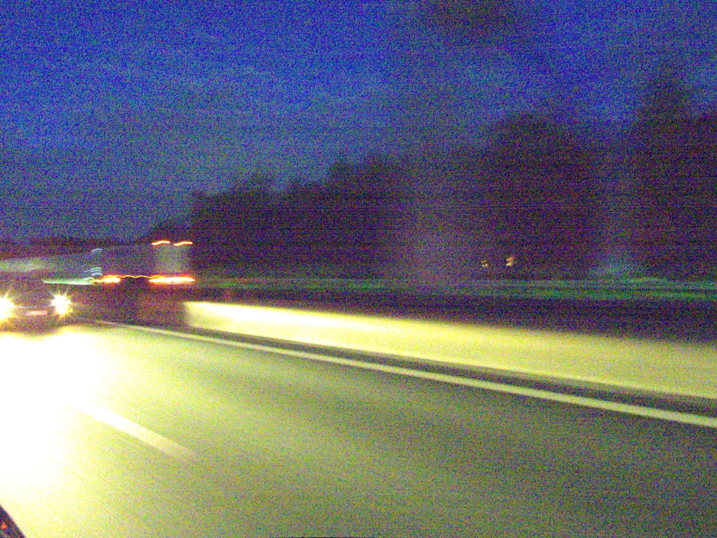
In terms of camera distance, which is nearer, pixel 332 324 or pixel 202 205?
pixel 332 324

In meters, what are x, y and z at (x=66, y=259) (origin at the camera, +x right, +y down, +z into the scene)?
(-49.91, -1.56, 73.02)

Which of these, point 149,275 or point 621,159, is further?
point 149,275

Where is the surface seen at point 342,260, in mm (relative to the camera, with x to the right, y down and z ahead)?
(-1517, -726, 40810)

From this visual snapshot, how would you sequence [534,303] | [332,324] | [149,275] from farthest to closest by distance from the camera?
1. [149,275]
2. [332,324]
3. [534,303]

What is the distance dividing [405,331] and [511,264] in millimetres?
24580

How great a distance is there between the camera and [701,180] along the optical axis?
83.5 ft

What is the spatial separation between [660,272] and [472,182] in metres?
13.6

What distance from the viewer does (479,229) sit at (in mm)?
32706

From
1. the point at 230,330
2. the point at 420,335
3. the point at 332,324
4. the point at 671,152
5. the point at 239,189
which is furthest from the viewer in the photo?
the point at 239,189

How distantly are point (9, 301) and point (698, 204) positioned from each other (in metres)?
31.2

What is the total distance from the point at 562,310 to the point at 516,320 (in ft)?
2.05

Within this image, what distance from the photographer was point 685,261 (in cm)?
2497

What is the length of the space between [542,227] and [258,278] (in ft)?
87.3

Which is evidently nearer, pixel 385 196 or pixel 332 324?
pixel 332 324

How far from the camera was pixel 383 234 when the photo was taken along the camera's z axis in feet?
121

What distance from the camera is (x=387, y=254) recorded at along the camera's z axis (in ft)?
123

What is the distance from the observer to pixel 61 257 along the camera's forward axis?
7498 centimetres

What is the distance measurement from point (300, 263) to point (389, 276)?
12.2 meters

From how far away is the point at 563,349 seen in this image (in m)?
6.49

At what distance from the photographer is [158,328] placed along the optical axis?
1152 cm

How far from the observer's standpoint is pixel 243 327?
1066 cm

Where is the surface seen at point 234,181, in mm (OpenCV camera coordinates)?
(-15609, -10592, 54965)
